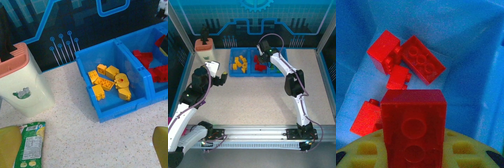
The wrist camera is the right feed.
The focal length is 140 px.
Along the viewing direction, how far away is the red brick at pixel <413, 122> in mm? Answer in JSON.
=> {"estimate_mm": 63}
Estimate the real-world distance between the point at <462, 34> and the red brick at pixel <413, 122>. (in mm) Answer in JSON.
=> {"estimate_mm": 114}
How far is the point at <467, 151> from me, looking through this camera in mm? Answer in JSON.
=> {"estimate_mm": 66}
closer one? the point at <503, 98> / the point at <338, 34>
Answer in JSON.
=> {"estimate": "point at <503, 98>"}
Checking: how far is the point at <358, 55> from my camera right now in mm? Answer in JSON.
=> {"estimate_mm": 181}
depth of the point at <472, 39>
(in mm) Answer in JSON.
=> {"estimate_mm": 144}
